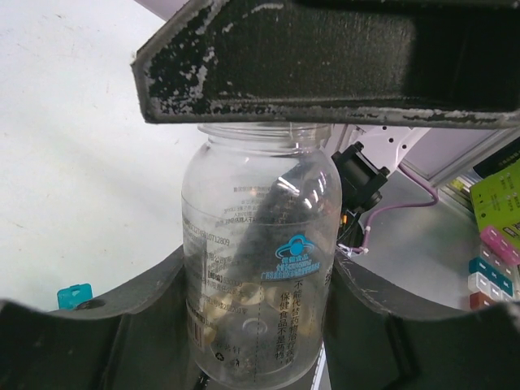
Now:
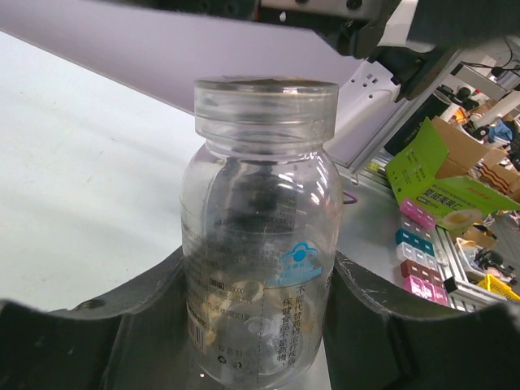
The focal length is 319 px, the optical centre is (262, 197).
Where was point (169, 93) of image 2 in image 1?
hidden
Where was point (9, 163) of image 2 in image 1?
[113, 115]
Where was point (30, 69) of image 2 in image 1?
[142, 32]
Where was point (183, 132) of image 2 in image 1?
hidden
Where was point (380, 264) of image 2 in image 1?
[447, 290]
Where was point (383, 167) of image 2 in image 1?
[468, 188]
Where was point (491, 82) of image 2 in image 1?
out of view
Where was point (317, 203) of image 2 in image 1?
moved
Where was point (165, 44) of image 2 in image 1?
hidden
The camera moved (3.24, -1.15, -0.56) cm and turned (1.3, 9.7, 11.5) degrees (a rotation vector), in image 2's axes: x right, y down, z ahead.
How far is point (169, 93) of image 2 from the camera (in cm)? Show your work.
Match in image 1: hidden, so can't triangulate
Depth: about 73.3 cm
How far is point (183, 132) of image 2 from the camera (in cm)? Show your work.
Match in image 1: hidden, so can't triangulate
Depth: about 64.2 cm
